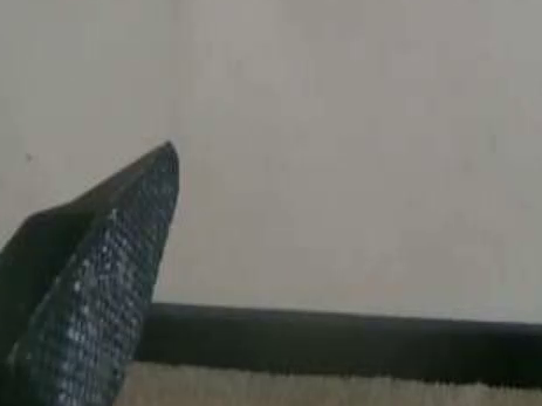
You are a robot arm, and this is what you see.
What distance is the spot at pixel (105, 42) from the camera at?
(A) 264 mm
(B) 470 mm
B
At what distance from the camera does the spot at pixel (482, 290) appear?
(A) 1896 mm
(B) 529 mm
(C) 1002 mm
B
camera distance: the spot at pixel (253, 95) less than the spot at pixel (368, 290)?
(A) No
(B) Yes
B
Range to the spot at pixel (425, 341)?
(A) 560 mm
(B) 337 mm
(C) 931 mm
(D) 202 mm
A
Which is further into the scene, the spot at pixel (285, 302) or the spot at pixel (450, 48)?
(A) the spot at pixel (285, 302)
(B) the spot at pixel (450, 48)
A
how far is the spot at pixel (253, 95) from the spot at pixel (285, 302) in real life
(A) 89 mm
(B) 169 mm
B
